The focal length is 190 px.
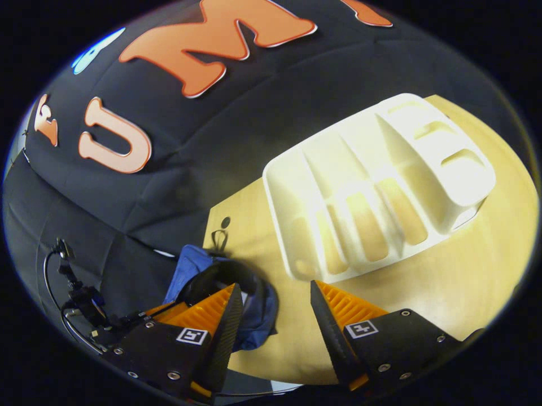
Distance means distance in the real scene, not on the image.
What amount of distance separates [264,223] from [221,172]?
0.25 metres

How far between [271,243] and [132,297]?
88.4 centimetres

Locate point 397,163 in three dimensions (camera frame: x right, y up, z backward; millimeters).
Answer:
(262, 95, -300)

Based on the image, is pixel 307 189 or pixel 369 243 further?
pixel 307 189

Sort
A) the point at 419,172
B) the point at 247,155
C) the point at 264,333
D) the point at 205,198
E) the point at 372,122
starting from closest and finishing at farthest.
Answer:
the point at 419,172 → the point at 372,122 → the point at 264,333 → the point at 247,155 → the point at 205,198

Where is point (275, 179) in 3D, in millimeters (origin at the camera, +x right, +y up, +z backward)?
(10, 54, -358)

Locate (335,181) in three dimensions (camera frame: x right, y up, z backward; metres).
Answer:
(0.141, 0.054, -0.373)

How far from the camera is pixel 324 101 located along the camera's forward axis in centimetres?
38.6

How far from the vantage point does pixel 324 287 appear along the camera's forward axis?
11.8cm

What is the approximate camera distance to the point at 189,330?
6.0 centimetres

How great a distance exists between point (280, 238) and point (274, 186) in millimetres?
124

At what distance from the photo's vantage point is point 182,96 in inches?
12.78

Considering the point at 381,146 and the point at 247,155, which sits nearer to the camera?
the point at 381,146

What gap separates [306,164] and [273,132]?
0.21 metres

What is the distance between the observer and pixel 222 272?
0.44 meters

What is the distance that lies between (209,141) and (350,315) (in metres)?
0.53

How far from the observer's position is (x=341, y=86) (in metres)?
0.34

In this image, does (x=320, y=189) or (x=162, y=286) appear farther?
(x=162, y=286)

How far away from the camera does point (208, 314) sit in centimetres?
8.5

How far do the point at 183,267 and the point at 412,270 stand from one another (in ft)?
2.09

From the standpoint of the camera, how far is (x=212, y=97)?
346mm

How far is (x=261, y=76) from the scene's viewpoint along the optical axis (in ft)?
1.03

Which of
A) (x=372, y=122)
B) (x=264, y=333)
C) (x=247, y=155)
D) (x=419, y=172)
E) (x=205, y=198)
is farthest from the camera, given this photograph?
(x=205, y=198)
